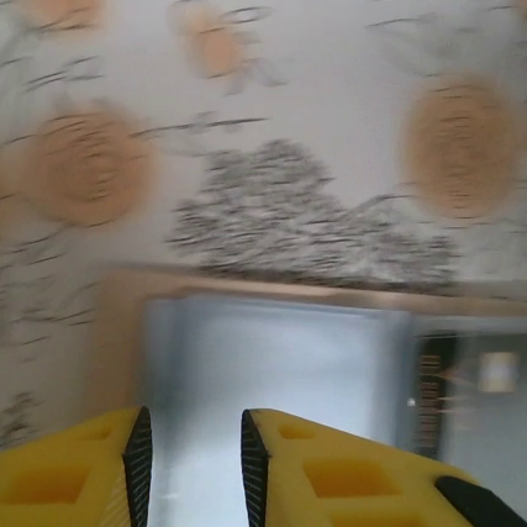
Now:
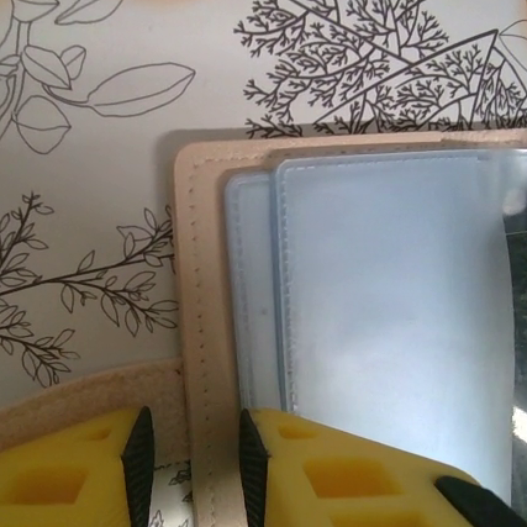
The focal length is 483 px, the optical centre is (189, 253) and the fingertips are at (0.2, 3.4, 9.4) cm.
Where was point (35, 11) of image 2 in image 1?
[9, 259]
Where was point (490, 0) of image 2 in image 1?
[377, 174]
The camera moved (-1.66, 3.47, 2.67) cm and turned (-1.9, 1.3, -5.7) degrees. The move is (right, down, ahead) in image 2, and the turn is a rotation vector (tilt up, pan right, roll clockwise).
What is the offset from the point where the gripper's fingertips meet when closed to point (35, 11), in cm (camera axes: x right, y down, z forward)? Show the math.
Same point in image 1: (9, 259)
Lens distortion: small
Without the rotation = (9, 259) rotated by (1.9, -1.3, 5.7) degrees = (-3, 224)
Parallax in y = 224 - 11 = 213 px
Pixels from centre = 224 - 253 = -29 px
Depth = (focal length · move down - pixels from centre · move ahead) / parallax = (483 · 3.47 - (-29) · 2.67) / 213 = (1676.01 - (-77.43)) / 213 = 1753.44 / 213 = 8.2 cm
Right of the camera = (x - centre x) · depth / focal length = (35 - 189) · 8.2 / 483 = -2.6 cm
Down from the camera = (y - centre y) · depth / focal length = (11 - 253) · 8.2 / 483 = -4.1 cm
Offset = (right, down, depth) - fingertips = (-2.6, -4.1, 8.2) - (0.2, 3.4, 9.4) = (-2.8, -7.5, -1.2) cm
Between the fingers? no
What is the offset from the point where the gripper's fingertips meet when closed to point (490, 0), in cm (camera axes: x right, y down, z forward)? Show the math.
Same point in image 1: (377, 174)
Lens distortion: small
Without the rotation = (377, 174) rotated by (1.9, -1.3, 5.7) degrees = (373, 177)
Parallax in y = 177 - 0 = 177 px
Pixels from centre = 177 - 253 = -76 px
Depth = (focal length · move down - pixels from centre · move ahead) / parallax = (483 · 3.47 - (-76) · 2.67) / 177 = (1676.01 - (-202.92)) / 177 = 1878.93 / 177 = 10.6 cm
Right of the camera = (x - centre x) · depth / focal length = (490 - 189) · 10.6 / 483 = 6.6 cm
Down from the camera = (y - centre y) · depth / focal length = (0 - 253) · 10.6 / 483 = -5.6 cm
Offset = (right, down, depth) - fingertips = (6.6, -5.6, 10.6) - (0.2, 3.4, 9.4) = (6.4, -9.0, 1.2) cm
Between the fingers? no
